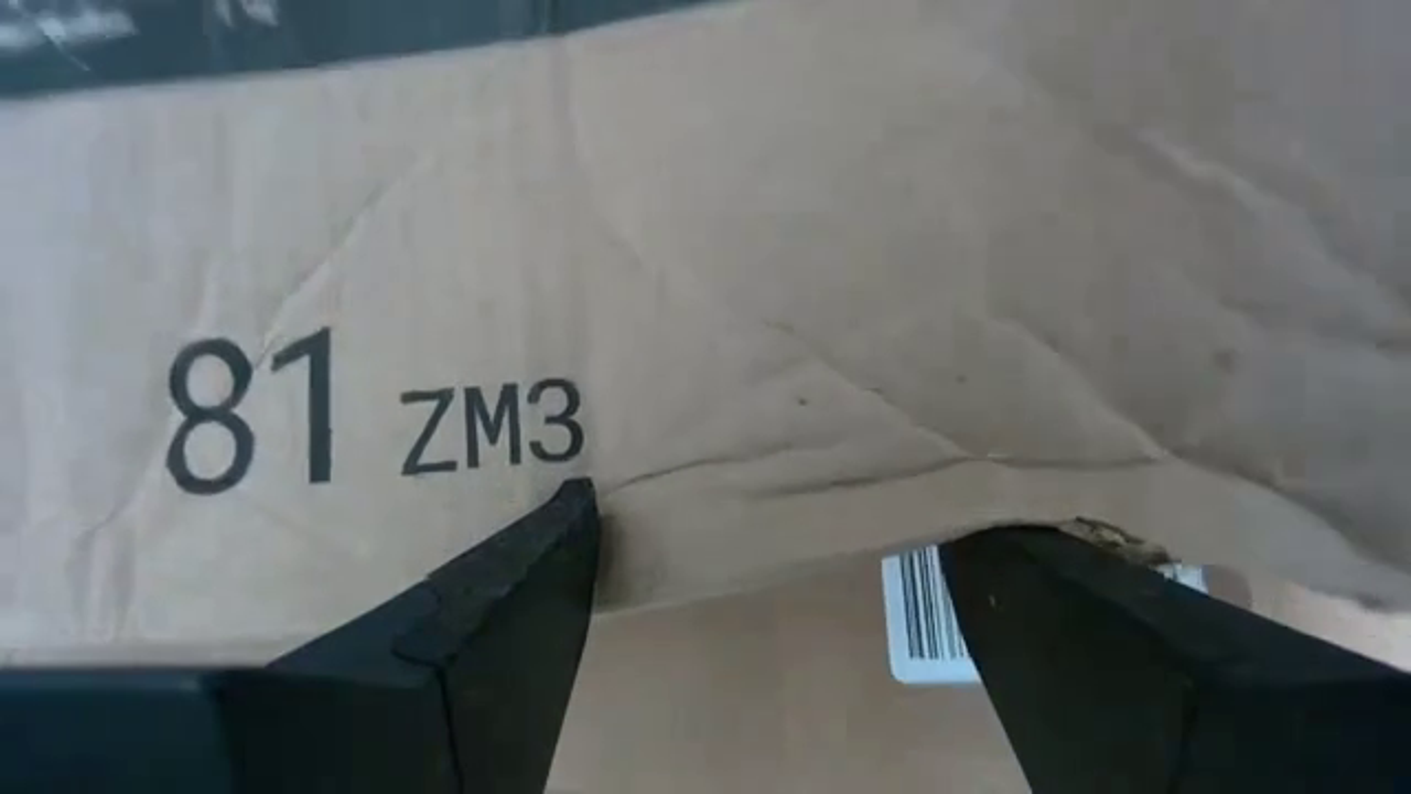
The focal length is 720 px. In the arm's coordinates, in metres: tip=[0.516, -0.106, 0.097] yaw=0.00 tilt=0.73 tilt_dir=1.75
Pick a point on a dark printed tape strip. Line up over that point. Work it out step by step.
Dark printed tape strip: at (76, 43)
Going straight down, the gripper lands at: (776, 527)
Gap right in the image ≈ -0.127 m
Gap up in the image ≈ 0.092 m
Image right, in the arm's axes = (cos(yaw), sin(yaw)) = (cos(0.00), sin(0.00)) = (1.000, 0.000)
Image up, in the arm's axes = (-sin(yaw), cos(yaw)) = (0.000, 1.000)
Move = gap right × image right + gap up × image up = -0.127 × (1.000, 0.000) + 0.092 × (0.000, 1.000) = (-0.127, 0.092) m
Target = tip + move = (0.516, -0.106) + (-0.127, 0.092) = (0.389, -0.014) m
Distance to move = √((-0.127)² + 0.092²) = 0.157 m
Lined up before the move (within 0.02 m)? 0.157 ≥ 0.02, so no
